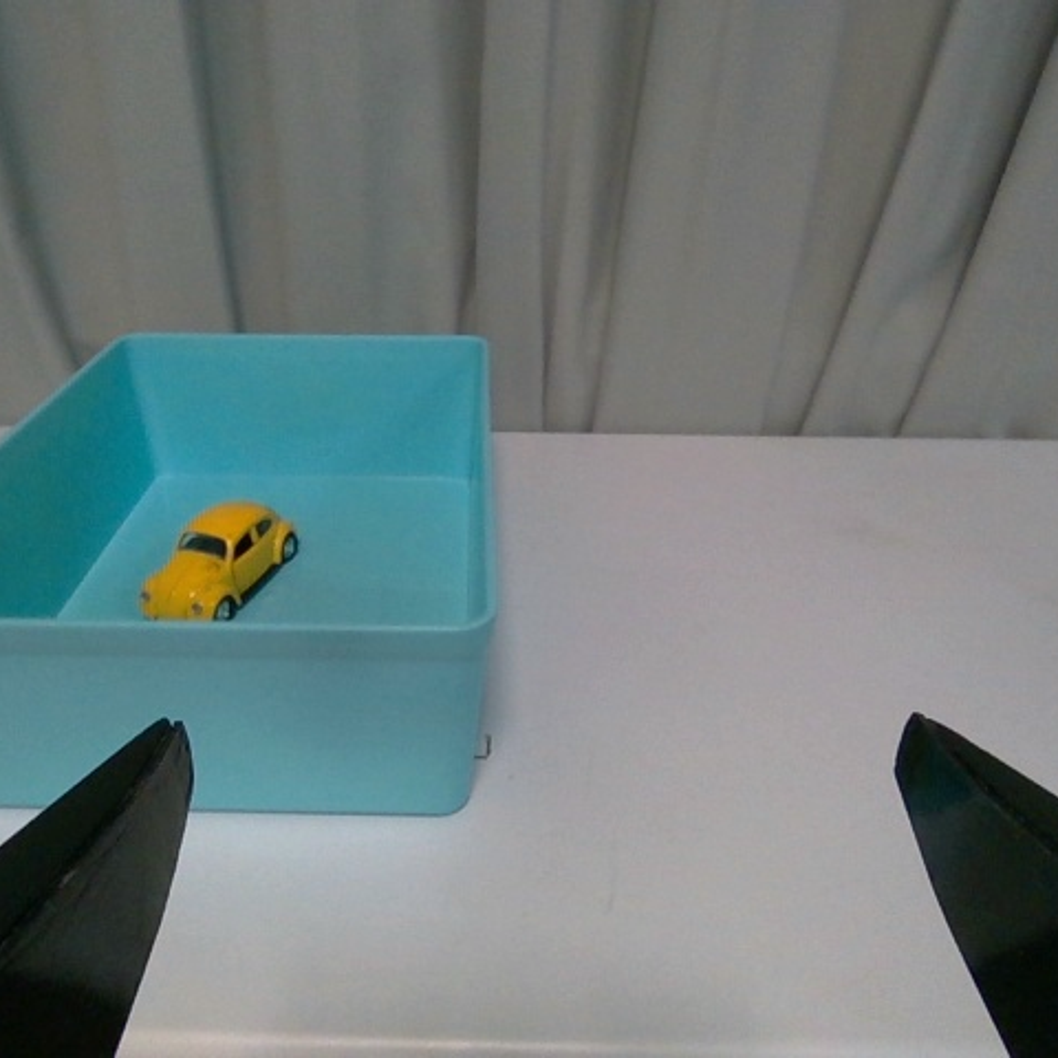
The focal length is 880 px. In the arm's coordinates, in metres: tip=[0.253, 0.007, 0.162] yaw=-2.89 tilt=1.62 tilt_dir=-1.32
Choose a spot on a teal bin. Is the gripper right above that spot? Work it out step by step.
Teal bin: pixel (300, 715)
Where the gripper would land: below the picture
Offset right in the picture ≈ -0.060 m
Offset up in the picture ≈ 0.176 m
Picture right, in the arm's axes = (cos(yaw), sin(yaw)) = (cos(-2.89), sin(-2.89)) = (-0.969, -0.249)
Picture up, in the arm's axes = (-sin(yaw), cos(yaw)) = (0.249, -0.969)
Move = offset right × picture right + offset up × picture up = -0.060 × (-0.969, -0.249) + 0.176 × (0.249, -0.969) = (0.102, -0.156) m
Target = tip + move = (0.253, 0.007) + (0.102, -0.156) = (0.355, -0.149) m
Length of the move = √(0.102² + (-0.156)²) = 0.186 m
Lined up (within 0.02 m)? 0.186 ≥ 0.02, so no
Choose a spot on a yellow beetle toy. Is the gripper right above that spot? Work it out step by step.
Yellow beetle toy: pixel (221, 563)
Where the gripper would land: below the picture
Offset right in the picture ≈ -0.122 m
Offset up in the picture ≈ 0.316 m
Picture right, in the arm's axes = (cos(yaw), sin(yaw)) = (cos(-2.89), sin(-2.89)) = (-0.969, -0.249)
Picture up, in the arm's axes = (-sin(yaw), cos(yaw)) = (0.249, -0.969)
Move = offset right × picture right + offset up × picture up = -0.122 × (-0.969, -0.249) + 0.316 × (0.249, -0.969) = (0.197, -0.276) m
Target = tip + move = (0.253, 0.007) + (0.197, -0.276) = (0.450, -0.269) m
Length of the move = √(0.197² + (-0.276)²) = 0.339 m
Lined up (within 0.02 m)? 0.339 ≥ 0.02, so no
